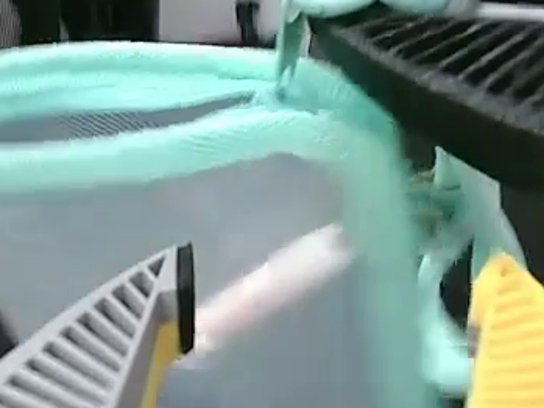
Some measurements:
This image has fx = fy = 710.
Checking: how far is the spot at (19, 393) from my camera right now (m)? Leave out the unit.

0.094

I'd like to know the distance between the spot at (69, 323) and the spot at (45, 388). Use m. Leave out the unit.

0.013

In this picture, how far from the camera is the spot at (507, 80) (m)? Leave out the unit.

0.102

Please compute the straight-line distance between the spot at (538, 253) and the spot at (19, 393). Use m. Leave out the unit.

0.429

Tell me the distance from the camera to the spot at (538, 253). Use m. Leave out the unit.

0.472

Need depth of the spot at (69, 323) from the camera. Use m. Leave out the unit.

0.107

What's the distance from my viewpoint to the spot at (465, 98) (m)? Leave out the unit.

0.100

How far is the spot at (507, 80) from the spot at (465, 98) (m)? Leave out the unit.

0.007

